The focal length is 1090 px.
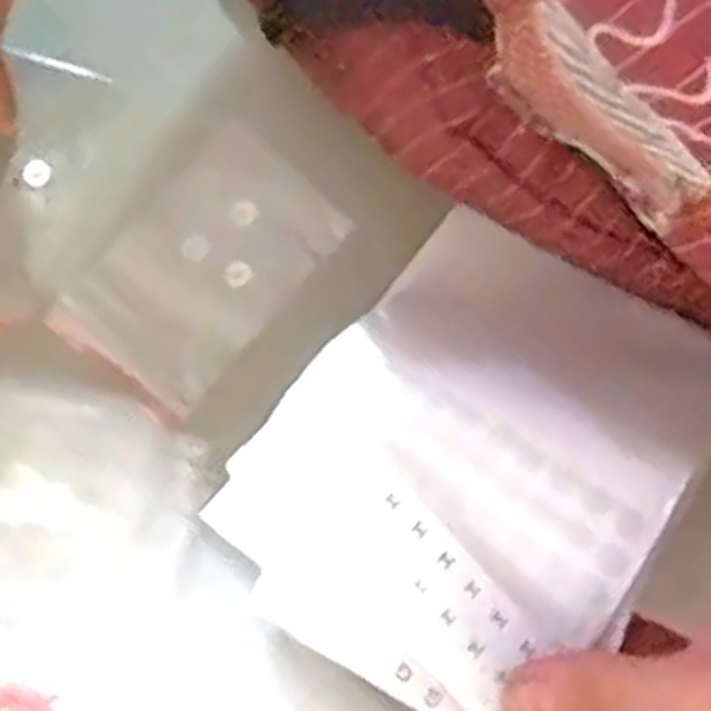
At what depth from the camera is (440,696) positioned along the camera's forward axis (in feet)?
1.15

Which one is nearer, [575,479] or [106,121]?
[575,479]

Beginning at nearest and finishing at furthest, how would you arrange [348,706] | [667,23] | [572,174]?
[667,23] → [572,174] → [348,706]

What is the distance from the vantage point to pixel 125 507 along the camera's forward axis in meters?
0.42

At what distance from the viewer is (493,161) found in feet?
1.16

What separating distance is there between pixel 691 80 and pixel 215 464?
0.809 ft

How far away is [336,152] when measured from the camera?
0.45 meters

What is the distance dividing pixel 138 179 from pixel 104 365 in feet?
0.25

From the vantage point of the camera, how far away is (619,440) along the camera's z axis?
1.217ft

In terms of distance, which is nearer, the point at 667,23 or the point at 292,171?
the point at 667,23

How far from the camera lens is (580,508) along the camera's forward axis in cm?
35.5

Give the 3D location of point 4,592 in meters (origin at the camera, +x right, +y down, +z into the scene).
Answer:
(-0.127, 0.084, 0.418)

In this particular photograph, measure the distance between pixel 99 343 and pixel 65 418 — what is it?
31 mm

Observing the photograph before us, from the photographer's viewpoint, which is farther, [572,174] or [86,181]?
[86,181]

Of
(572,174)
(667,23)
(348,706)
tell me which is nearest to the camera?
(667,23)

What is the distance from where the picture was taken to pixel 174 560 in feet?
1.37

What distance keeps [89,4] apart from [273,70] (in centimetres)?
8.0

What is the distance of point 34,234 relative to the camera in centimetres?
44.2

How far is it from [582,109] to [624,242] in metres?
0.10

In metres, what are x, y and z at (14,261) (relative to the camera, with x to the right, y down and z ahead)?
(-0.135, -0.038, 0.441)

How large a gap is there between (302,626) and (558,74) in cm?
21.6

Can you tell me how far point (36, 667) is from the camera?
1.346 ft

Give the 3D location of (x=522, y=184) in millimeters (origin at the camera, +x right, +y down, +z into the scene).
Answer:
(56, -57, 357)
